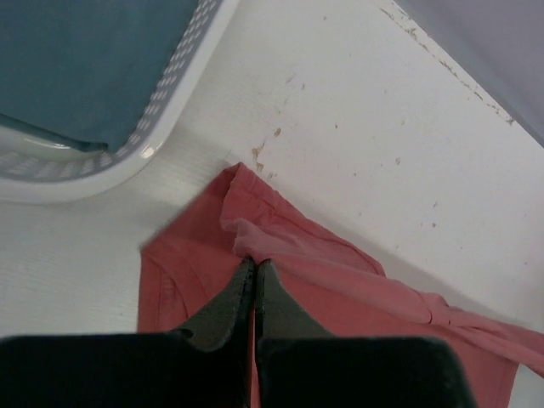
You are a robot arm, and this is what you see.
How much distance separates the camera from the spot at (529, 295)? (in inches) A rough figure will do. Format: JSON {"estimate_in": 22}
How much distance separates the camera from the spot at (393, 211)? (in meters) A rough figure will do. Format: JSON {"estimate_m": 0.40}
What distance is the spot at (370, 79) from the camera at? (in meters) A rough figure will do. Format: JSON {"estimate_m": 0.37}
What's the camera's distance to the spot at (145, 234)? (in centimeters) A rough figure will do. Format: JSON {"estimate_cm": 28}
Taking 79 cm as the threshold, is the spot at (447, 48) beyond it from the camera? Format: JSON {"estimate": false}
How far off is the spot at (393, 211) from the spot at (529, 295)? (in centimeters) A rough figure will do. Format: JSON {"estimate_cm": 37}
